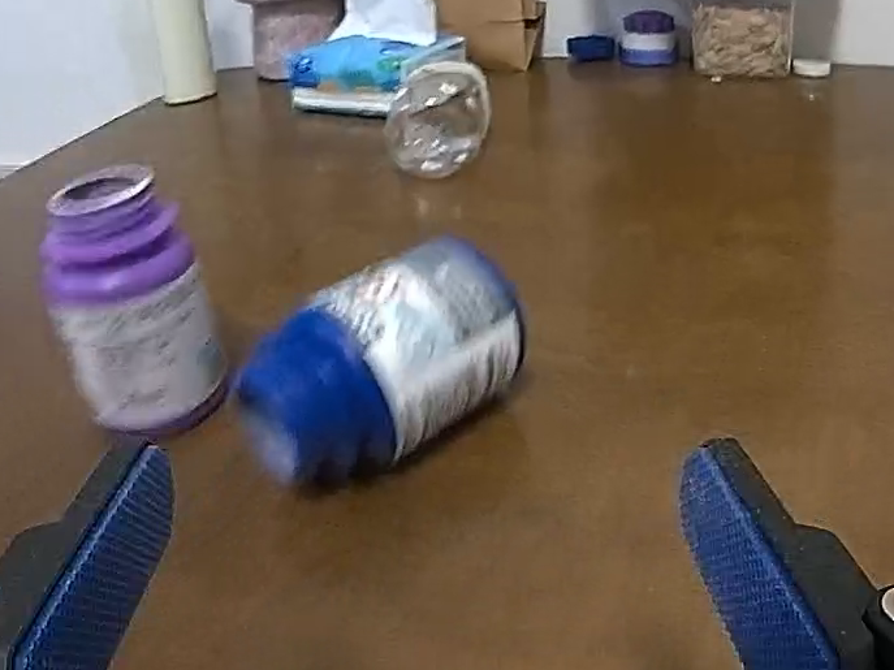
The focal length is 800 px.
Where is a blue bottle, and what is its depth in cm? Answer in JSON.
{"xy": [407, 346], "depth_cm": 26.3}
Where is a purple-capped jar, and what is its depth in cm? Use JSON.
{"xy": [125, 293], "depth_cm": 28.2}
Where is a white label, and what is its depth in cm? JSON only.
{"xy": [147, 358], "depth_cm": 29.4}
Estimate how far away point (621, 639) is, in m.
0.202
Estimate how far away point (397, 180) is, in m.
0.556
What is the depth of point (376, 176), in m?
0.566
